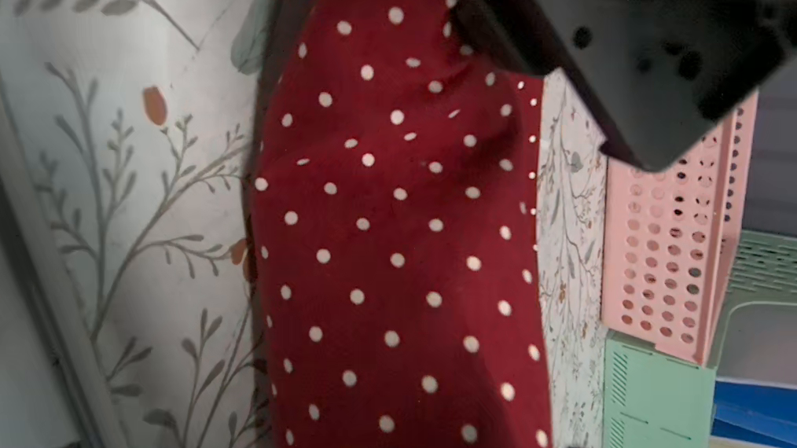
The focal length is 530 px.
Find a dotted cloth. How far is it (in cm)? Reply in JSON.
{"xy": [396, 163], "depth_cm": 13.0}
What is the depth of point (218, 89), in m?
0.136
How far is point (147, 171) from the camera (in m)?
0.124
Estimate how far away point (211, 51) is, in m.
0.133
